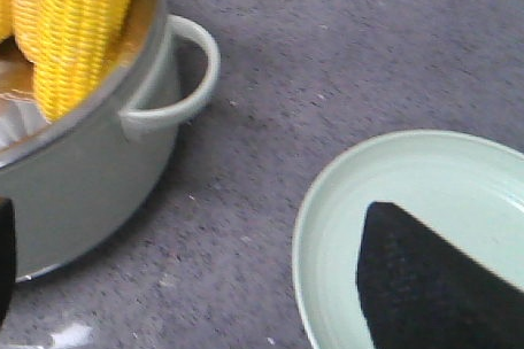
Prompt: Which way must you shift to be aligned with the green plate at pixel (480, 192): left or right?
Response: I'm going with right.

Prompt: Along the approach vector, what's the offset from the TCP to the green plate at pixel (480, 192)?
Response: Roughly 22.0 centimeters.

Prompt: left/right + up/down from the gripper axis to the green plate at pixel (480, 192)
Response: Move 18.7 centimeters right and 11.8 centimeters down.

